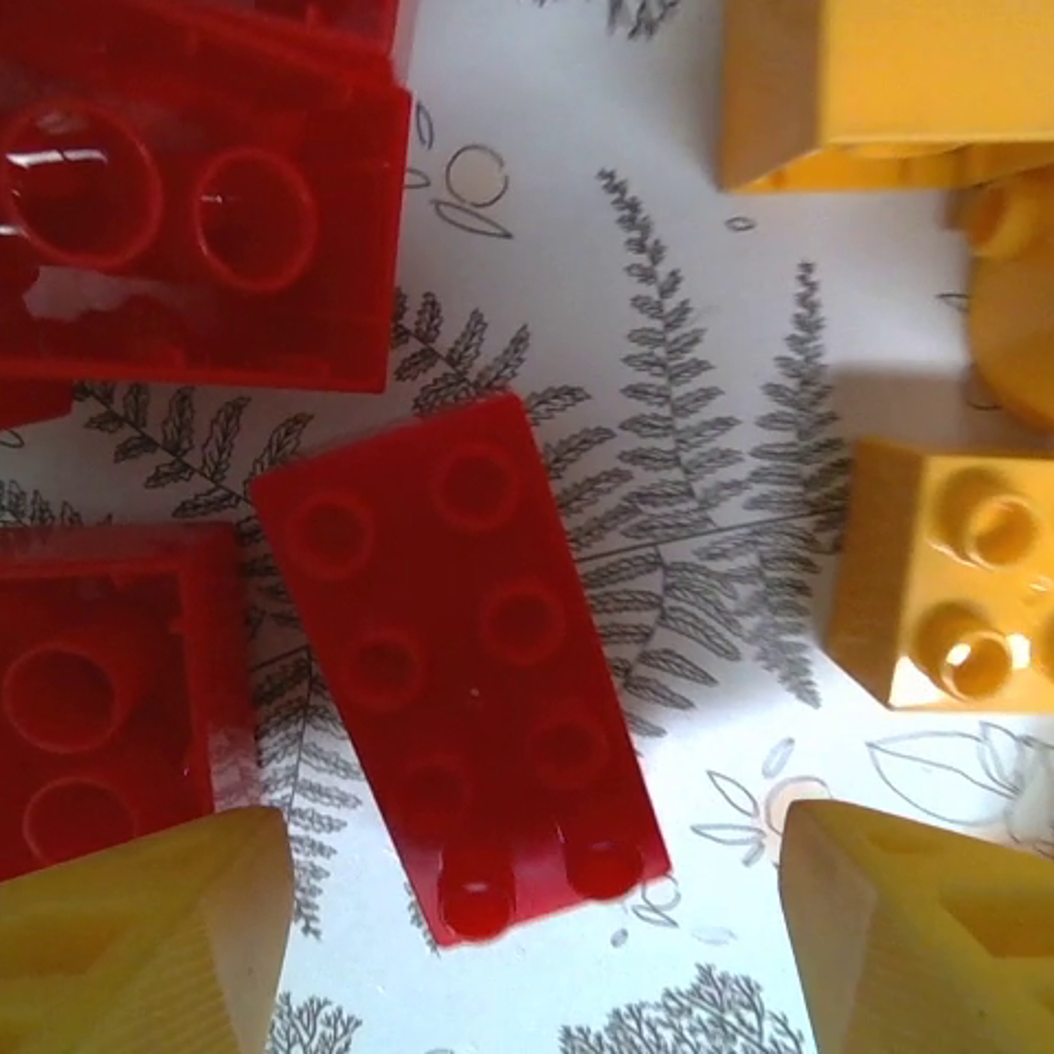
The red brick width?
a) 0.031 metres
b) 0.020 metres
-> a
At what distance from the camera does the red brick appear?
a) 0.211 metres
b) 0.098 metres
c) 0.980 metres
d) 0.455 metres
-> b
